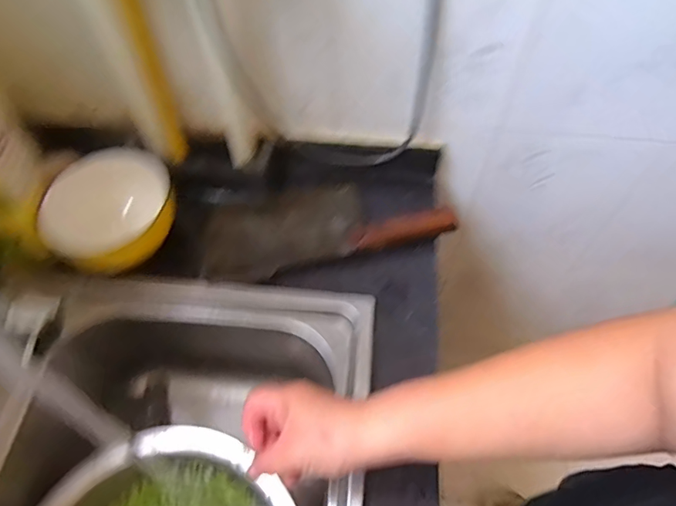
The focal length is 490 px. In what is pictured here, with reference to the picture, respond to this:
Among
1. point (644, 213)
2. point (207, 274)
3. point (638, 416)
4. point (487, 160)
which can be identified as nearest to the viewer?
point (638, 416)

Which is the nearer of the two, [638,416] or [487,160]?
[638,416]

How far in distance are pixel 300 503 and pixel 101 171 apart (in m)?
0.41

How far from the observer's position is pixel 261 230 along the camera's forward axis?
59.3 cm

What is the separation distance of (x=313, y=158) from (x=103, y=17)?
266 mm

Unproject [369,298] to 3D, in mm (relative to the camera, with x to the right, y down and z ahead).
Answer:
(34, 49, 534)

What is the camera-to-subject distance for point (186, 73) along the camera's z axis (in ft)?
1.80

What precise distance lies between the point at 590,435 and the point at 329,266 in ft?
1.03

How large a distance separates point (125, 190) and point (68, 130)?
0.18m

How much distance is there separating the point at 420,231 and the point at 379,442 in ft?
0.92

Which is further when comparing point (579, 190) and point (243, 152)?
point (579, 190)

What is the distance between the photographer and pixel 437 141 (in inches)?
23.82

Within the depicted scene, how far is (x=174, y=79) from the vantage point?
55.7cm

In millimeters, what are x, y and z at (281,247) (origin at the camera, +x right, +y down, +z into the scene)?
(-67, -7, 577)

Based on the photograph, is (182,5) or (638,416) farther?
(182,5)

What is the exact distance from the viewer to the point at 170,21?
0.51 m

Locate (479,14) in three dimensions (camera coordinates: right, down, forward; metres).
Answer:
(0.135, -0.228, 0.467)

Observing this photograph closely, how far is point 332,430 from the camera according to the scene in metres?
0.34

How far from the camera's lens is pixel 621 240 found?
0.74m

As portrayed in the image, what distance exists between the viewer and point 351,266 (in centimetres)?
55.2

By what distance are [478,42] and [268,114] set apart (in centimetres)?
24.9

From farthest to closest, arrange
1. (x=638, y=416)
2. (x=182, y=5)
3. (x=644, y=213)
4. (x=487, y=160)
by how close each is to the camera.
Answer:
(x=644, y=213)
(x=487, y=160)
(x=182, y=5)
(x=638, y=416)

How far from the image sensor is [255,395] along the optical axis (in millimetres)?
392
